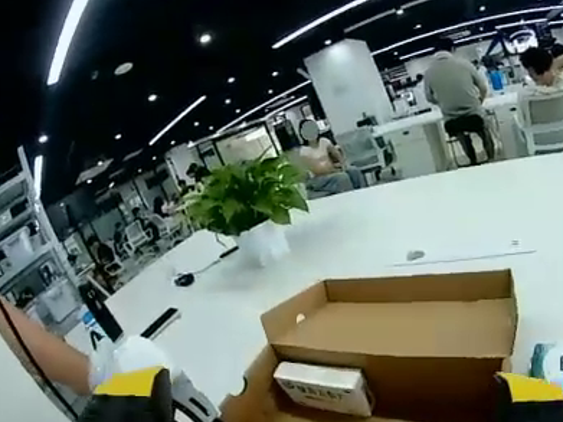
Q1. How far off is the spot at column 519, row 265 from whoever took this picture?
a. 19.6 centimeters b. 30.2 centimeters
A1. b

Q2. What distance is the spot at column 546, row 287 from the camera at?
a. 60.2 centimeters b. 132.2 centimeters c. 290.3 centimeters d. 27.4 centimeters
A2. d

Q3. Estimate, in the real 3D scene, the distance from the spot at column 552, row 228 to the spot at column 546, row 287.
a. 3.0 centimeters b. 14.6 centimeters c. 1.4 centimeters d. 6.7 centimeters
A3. b

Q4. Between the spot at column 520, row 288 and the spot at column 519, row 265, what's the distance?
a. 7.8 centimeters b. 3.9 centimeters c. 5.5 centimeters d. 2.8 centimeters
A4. b

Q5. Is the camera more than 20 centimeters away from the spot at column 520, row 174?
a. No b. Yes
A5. b

